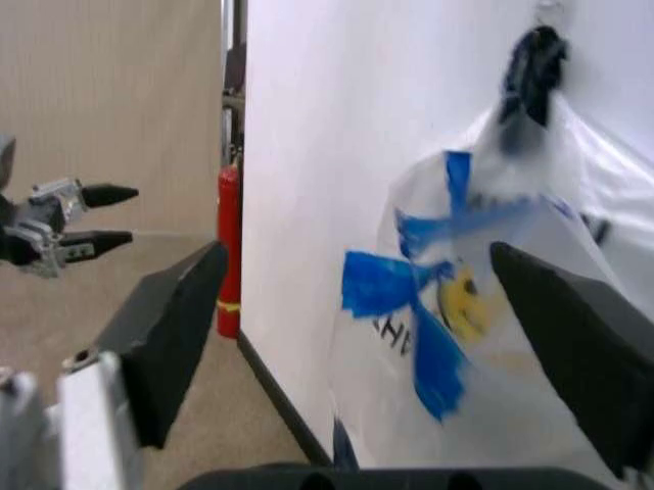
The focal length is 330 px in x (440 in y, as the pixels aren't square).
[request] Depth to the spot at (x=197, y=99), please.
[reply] 198.0 centimeters
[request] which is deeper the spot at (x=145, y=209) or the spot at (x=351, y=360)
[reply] the spot at (x=145, y=209)
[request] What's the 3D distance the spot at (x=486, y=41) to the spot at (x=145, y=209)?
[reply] 202.6 centimeters
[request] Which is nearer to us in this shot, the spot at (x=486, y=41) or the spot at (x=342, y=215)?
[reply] the spot at (x=486, y=41)
